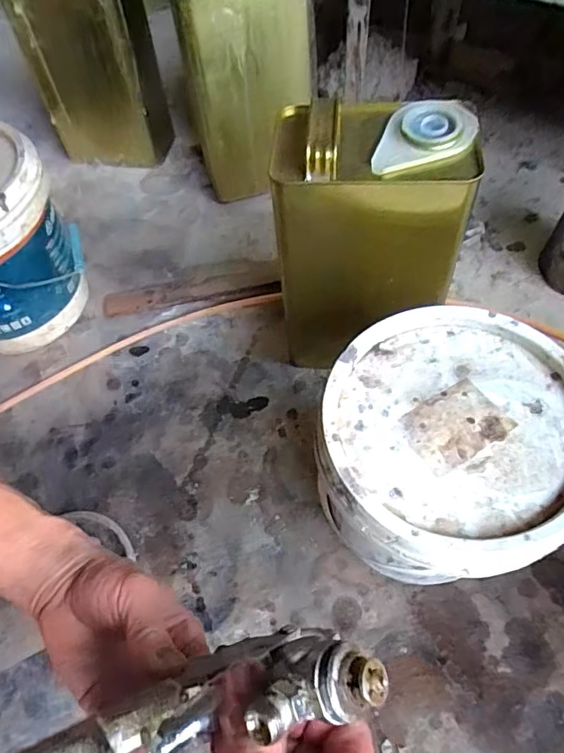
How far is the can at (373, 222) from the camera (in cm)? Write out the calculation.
Edges: (324, 99), (324, 369)
True span ≈ 27.7 cm
Span in the image = 369 - 99 = 270 px
Focal length ≈ 510 px
Depth = focal length * true span / span in the image = 510 * 27.7 / 270 = 52.3 cm
